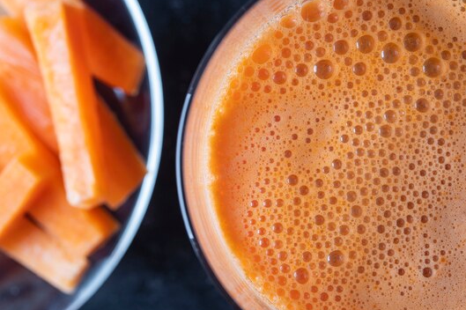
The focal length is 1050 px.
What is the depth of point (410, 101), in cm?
22.7
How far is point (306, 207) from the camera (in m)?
0.230
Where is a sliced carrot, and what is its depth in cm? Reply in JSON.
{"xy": [70, 101], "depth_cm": 23.3}
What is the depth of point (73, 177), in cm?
23.5
